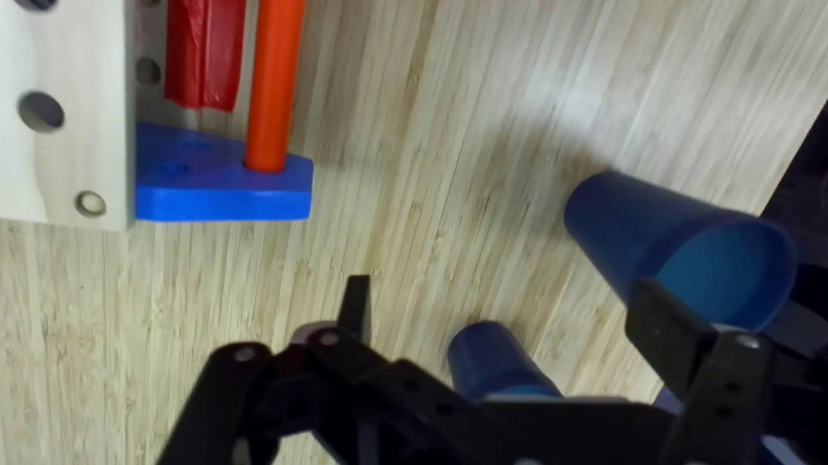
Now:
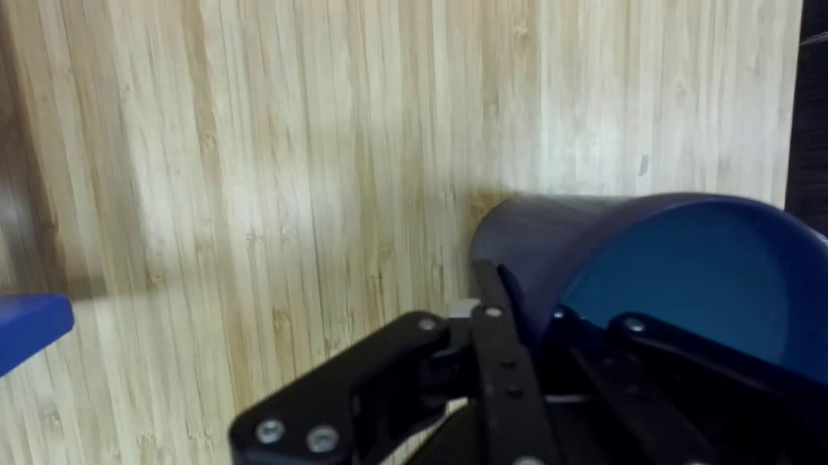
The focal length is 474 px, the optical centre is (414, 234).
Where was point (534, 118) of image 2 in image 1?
[627, 123]
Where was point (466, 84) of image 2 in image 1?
[594, 87]
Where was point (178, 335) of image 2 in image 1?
[347, 200]
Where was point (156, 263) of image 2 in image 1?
[350, 149]
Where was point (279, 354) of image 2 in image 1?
[406, 231]
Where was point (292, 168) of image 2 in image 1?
[461, 111]
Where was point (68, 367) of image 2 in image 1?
hidden
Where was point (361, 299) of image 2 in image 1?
[470, 210]
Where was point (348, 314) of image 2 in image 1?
[459, 218]
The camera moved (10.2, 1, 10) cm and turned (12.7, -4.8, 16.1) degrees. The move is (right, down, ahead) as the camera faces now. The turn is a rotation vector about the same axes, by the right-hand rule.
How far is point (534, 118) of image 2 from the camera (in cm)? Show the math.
Match in image 1: (627, 123)
Lens distortion: small
Without the rotation = (627, 123) rotated by (-12.7, 4.8, -16.1) degrees = (641, 167)
Parallax in x = 641 - 534 = 107 px
Pixels from centre = 641 - 414 = 227 px
Depth = (focal length * move right - pixels from centre * move ahead) / parallax = (474 * 10.2 - 227 * 10) / 107 = (4834.8 - 2270) / 107 = 2564.8 / 107 = 24.0 cm
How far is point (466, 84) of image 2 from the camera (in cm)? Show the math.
Match in image 1: (594, 87)
Lens distortion: small
Without the rotation = (594, 87) rotated by (-12.7, 4.8, -16.1) degrees = (596, 145)
Parallax in x = 596 - 466 = 130 px
Pixels from centre = 596 - 414 = 182 px
Depth = (focal length * move right - pixels from centre * move ahead) / parallax = (474 * 10.2 - 182 * 10) / 130 = (4834.8 - 1820) / 130 = 3014.8 / 130 = 23.2 cm
